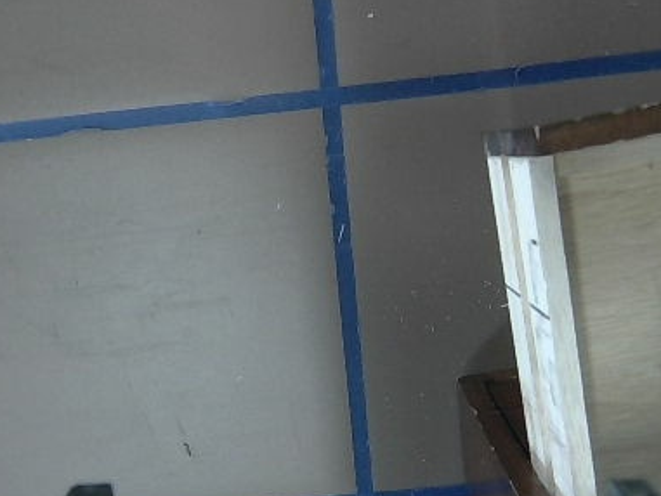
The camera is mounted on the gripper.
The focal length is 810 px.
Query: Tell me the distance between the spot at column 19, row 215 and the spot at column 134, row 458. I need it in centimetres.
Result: around 15.3 cm
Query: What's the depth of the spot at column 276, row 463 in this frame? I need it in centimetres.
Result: around 46.5 cm
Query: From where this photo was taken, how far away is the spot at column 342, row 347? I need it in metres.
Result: around 0.454 m
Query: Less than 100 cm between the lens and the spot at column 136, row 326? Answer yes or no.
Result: yes
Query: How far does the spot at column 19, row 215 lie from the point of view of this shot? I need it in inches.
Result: around 17.1 in
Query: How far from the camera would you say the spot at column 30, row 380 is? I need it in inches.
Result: around 17.8 in
